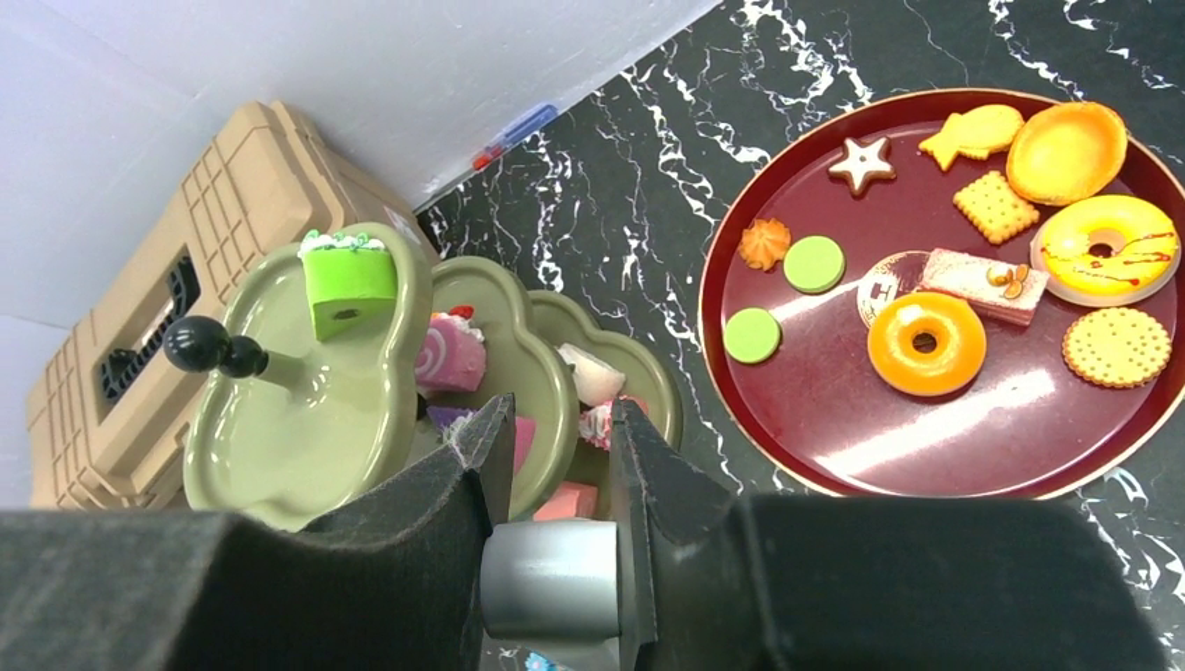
width of the green cake ... 46mm
the green cake depth (from camera) ... 316mm
far object the cylinder at 549,559 vs the orange donut ... the orange donut
